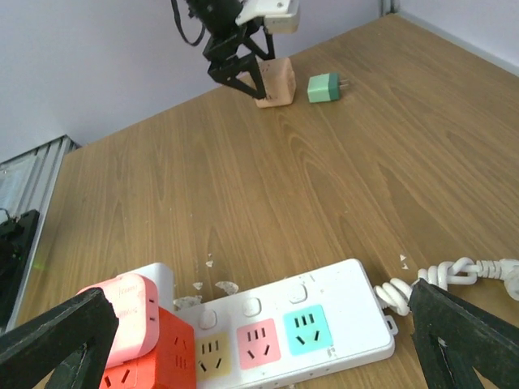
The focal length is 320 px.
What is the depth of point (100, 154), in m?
0.59
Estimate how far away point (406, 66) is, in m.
0.48
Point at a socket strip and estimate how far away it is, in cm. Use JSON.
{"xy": [316, 323], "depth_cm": 25.4}
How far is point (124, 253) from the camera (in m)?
0.41
